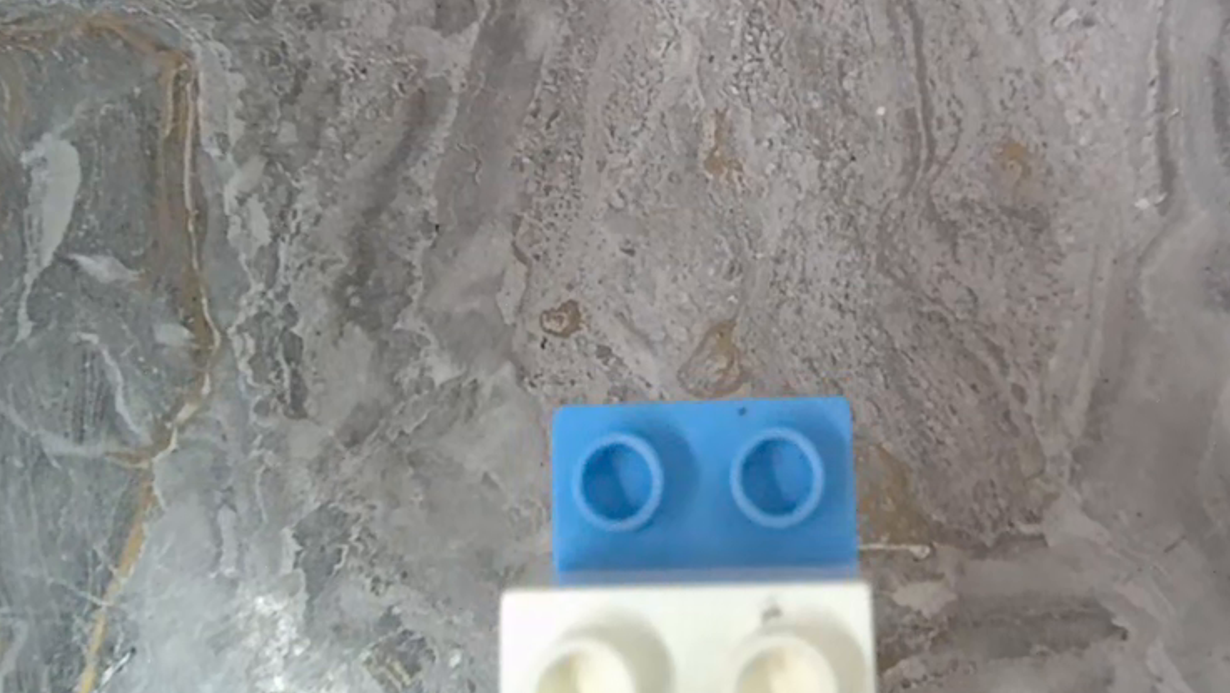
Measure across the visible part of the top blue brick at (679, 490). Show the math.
Actual span ~ 2.9 cm
Endpoints: (552, 494), (853, 485)
Span in the image = sqrt((853 - 552)**2 + (494 - 485)**2) = 301 px
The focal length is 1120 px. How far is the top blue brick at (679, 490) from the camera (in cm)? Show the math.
Distance = focal length * actual span / span in the image = 1120 * 2.9 / 301 = 10.8 cm
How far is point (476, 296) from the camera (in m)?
0.24
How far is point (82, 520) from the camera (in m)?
0.24
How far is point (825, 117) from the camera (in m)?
0.24
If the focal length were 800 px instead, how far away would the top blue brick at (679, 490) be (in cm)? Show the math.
Distance = focal length * actual span / span in the image = 800 * 2.9 / 301 = 7.7 cm
